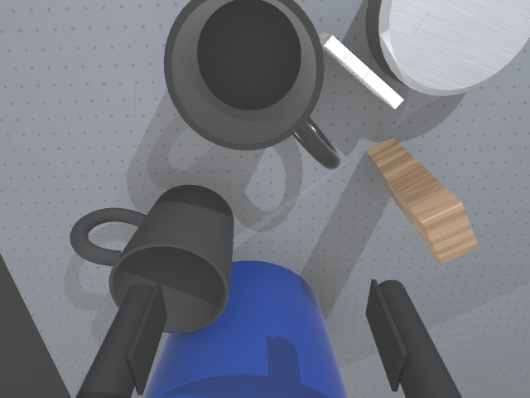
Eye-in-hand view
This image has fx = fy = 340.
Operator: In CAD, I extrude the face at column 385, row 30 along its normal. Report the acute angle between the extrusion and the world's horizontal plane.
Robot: About 47 degrees.
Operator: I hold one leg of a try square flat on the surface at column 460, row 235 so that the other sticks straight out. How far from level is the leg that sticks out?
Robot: About 90 degrees.
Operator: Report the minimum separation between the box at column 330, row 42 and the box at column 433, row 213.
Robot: About 3 cm.
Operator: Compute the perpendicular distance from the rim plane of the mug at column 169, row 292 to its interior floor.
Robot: About 7 cm.
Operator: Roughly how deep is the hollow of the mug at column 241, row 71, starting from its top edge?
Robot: About 7 cm.
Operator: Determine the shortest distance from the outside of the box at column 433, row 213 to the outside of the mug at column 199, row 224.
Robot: About 11 cm.
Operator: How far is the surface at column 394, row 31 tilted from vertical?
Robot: About 90 degrees.
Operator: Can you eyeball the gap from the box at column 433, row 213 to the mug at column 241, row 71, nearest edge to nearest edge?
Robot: About 3 cm.
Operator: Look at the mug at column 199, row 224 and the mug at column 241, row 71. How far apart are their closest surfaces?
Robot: About 6 cm.
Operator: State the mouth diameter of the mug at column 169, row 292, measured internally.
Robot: About 7 cm.
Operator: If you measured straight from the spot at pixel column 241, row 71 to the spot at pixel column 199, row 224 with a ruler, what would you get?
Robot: About 10 cm.
